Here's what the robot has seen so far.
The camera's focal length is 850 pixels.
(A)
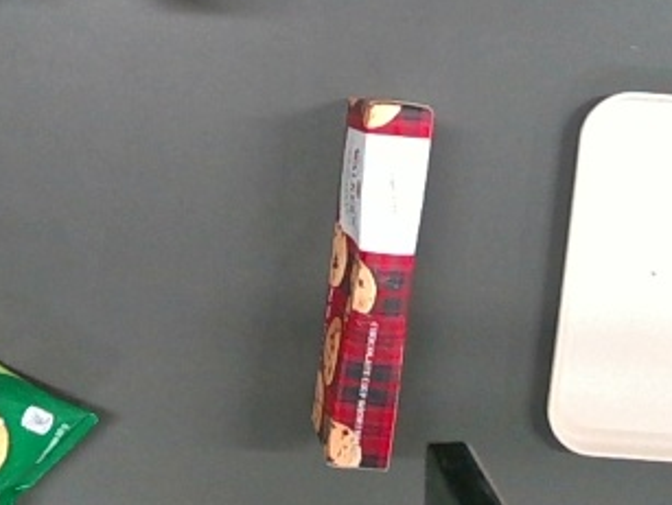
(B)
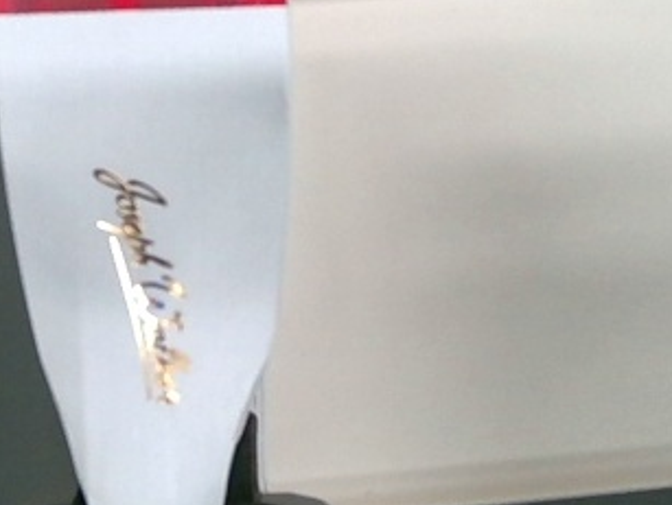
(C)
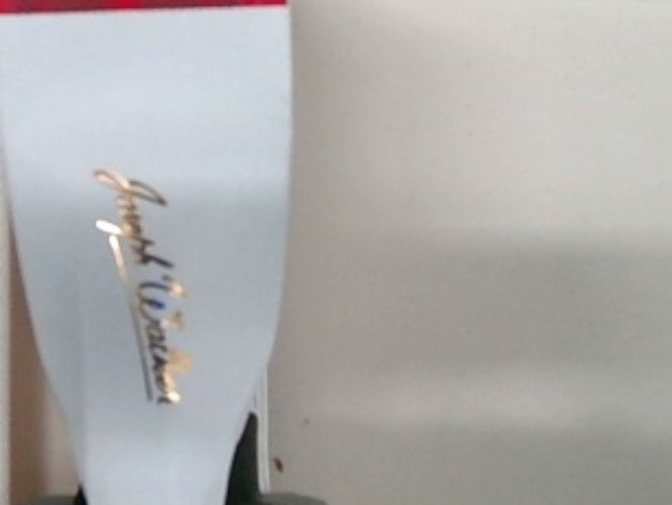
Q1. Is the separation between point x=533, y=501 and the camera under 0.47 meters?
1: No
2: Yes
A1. 2

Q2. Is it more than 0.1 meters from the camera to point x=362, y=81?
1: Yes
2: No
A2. 1

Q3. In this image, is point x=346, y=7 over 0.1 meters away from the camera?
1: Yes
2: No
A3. 1

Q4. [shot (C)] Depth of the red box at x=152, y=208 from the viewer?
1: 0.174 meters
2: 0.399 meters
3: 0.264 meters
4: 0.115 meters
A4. 4

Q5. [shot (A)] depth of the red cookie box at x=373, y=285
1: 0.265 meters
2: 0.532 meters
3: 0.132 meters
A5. 2

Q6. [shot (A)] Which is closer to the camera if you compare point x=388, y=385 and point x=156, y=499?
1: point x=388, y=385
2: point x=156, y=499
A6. 1

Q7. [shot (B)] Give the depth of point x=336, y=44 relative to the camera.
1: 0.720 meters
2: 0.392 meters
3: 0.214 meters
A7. 2

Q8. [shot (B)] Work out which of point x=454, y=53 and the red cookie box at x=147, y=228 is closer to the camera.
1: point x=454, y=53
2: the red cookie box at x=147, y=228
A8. 2

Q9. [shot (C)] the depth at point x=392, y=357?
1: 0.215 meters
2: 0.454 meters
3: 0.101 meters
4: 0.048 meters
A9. 1

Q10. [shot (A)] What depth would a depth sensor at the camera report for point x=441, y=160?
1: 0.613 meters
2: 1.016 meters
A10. 1

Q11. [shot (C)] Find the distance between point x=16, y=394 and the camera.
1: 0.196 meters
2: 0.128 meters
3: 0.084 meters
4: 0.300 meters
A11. 1

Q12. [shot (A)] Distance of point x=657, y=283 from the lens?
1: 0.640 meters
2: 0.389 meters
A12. 1

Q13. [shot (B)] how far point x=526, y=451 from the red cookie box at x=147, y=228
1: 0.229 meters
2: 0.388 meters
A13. 2

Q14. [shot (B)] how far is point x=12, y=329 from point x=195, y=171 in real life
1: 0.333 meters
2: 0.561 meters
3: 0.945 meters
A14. 1

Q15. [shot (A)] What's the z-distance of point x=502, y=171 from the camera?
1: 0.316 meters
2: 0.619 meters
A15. 2

